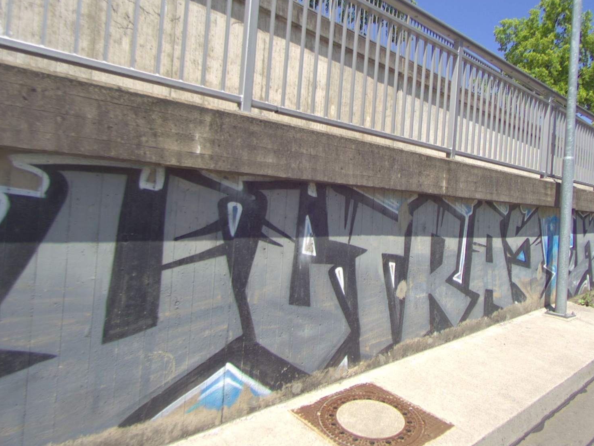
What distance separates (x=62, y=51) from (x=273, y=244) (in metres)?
1.53

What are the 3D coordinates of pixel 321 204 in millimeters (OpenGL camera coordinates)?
(180, 131, -2925)

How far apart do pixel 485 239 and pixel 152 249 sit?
3655 millimetres

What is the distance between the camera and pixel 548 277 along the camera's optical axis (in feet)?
18.0

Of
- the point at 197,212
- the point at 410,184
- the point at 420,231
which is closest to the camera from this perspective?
the point at 197,212

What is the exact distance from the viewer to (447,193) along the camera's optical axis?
375cm

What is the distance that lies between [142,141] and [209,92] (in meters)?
0.56

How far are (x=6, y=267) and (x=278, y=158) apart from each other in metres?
1.48

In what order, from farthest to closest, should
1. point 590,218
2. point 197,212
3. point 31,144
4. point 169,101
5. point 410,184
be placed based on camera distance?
point 590,218, point 410,184, point 197,212, point 169,101, point 31,144

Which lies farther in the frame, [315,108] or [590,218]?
[590,218]

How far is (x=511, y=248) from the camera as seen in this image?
15.7 ft

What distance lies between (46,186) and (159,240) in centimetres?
57

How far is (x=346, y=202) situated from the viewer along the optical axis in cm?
310

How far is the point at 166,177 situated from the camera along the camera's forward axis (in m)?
2.25

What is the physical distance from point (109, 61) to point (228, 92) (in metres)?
0.66

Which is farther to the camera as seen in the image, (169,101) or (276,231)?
(276,231)

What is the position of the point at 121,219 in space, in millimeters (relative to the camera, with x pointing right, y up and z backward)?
(-899, 18, -2112)

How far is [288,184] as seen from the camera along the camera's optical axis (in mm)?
2727

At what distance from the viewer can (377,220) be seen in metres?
3.30

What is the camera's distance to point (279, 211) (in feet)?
8.92

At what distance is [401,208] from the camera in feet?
11.4

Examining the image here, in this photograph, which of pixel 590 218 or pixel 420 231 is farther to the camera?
pixel 590 218

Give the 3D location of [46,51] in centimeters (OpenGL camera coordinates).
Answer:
(-118, 78, -194)
